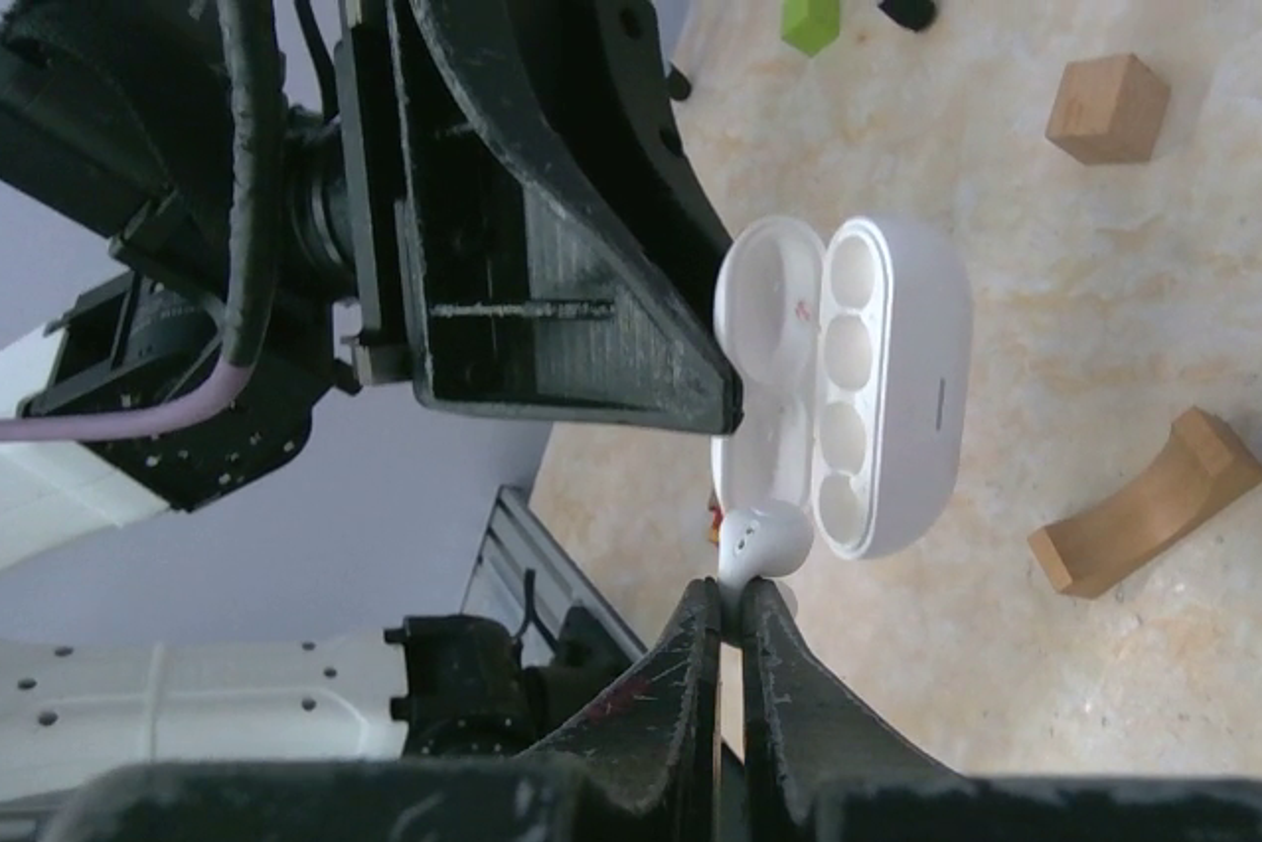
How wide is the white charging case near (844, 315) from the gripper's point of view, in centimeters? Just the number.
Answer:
4.2
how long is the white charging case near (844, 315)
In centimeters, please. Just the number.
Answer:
6.4
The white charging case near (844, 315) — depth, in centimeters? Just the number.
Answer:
16.2
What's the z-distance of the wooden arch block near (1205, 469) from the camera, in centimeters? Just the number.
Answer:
27.1
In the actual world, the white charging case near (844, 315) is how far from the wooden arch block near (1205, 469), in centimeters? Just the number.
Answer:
16.9
